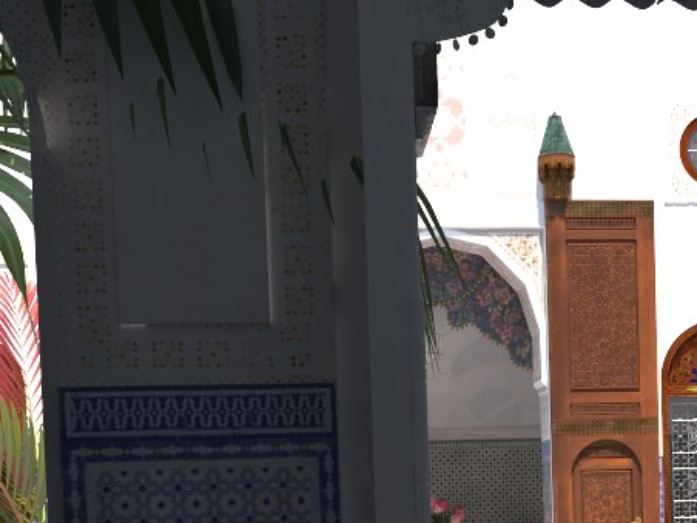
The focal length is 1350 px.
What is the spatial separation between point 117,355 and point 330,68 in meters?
0.63

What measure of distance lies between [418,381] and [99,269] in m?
0.64

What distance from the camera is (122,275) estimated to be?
7.99 feet

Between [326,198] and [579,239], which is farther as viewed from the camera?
[579,239]

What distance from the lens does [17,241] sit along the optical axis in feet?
12.6

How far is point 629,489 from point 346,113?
4.88 metres

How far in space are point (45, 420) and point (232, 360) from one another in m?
0.34

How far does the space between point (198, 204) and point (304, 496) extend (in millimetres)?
533

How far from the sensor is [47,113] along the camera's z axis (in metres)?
2.49

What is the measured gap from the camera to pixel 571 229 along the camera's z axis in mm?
7163

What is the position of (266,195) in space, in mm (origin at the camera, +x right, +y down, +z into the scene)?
(-141, -108, 2474)

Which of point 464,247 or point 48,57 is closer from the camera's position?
point 48,57

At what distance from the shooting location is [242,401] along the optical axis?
2411 mm

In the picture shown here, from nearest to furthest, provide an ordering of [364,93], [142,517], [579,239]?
1. [364,93]
2. [142,517]
3. [579,239]

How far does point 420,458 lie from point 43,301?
687mm

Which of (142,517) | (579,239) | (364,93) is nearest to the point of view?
(364,93)

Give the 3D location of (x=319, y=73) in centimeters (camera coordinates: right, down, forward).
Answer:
(-4, -32, 251)

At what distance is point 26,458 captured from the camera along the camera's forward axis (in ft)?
19.0

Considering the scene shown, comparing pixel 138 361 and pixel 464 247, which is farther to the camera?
pixel 464 247

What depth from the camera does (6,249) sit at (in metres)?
3.86

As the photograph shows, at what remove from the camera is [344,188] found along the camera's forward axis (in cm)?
250

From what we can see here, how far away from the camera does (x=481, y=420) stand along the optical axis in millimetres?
9340

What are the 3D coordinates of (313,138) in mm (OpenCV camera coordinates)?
(-57, -207, 2495)
